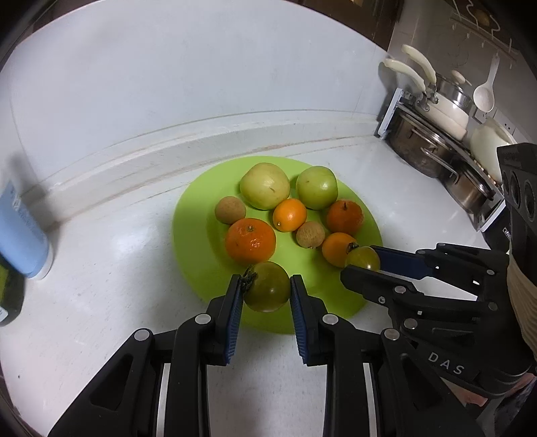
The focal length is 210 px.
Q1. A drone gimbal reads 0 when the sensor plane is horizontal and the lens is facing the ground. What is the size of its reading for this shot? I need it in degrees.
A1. about 42°

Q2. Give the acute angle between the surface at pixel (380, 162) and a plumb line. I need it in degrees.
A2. about 90°

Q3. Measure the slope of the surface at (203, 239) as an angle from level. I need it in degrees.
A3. about 16°

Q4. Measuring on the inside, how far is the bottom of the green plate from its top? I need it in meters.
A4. about 0.016 m

